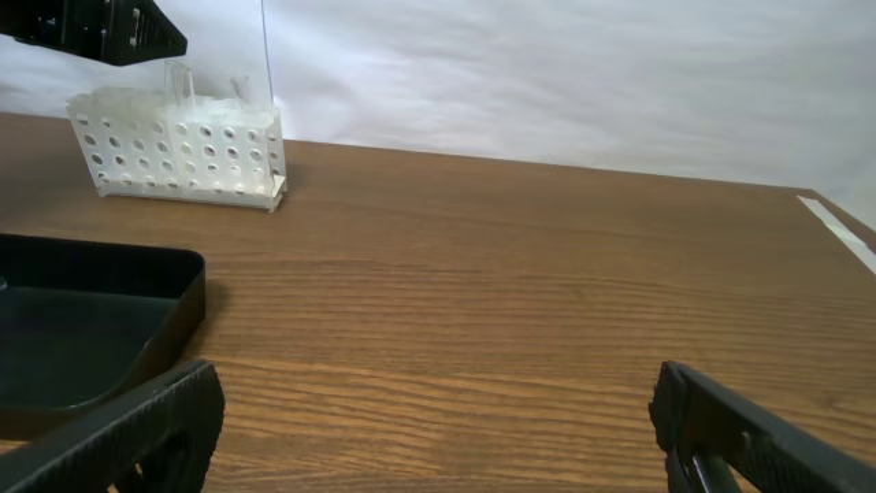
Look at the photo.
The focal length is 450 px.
> Suppose a toy car drives from the white perforated plastic rack located at 181,145 straight to the photo's right side. Does it have to cross the middle of the photo?
yes
> Suppose the image is mirrored so that its top and bottom trade places. Is the black tray located at 101,300 then on the right or left side?
left
